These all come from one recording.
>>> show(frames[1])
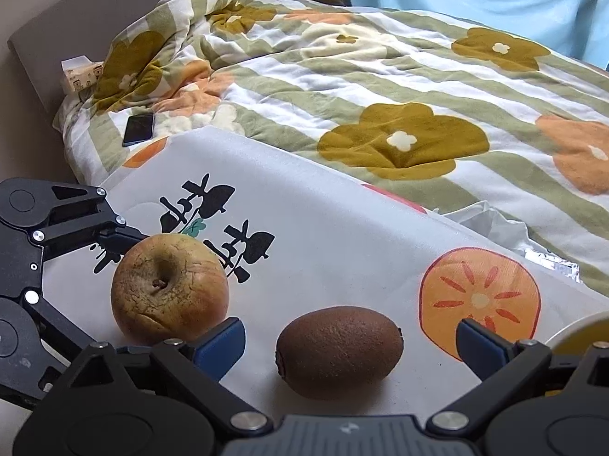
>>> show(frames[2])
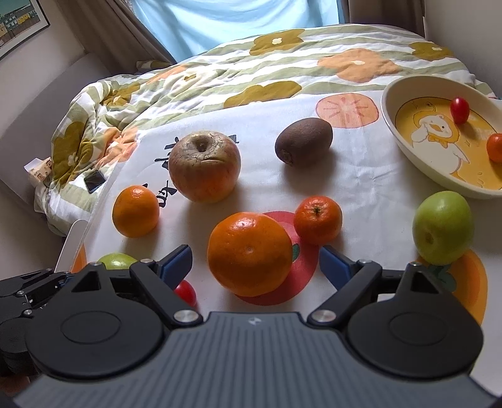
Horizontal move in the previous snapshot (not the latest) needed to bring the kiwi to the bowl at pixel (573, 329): right.
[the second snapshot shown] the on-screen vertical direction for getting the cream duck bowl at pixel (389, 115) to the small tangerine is down
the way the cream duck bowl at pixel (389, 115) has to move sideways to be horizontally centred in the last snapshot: left.
